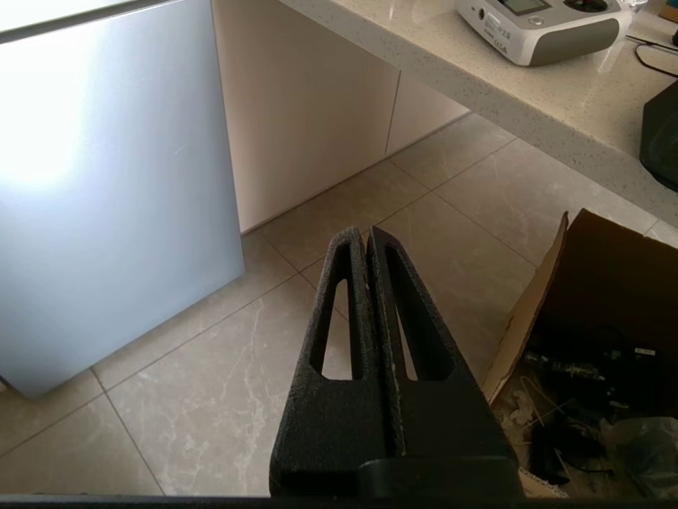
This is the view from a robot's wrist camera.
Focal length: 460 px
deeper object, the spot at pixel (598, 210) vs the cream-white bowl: not found
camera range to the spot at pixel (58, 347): 1.015 m
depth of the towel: not in this picture
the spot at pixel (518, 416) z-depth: 1.147 m
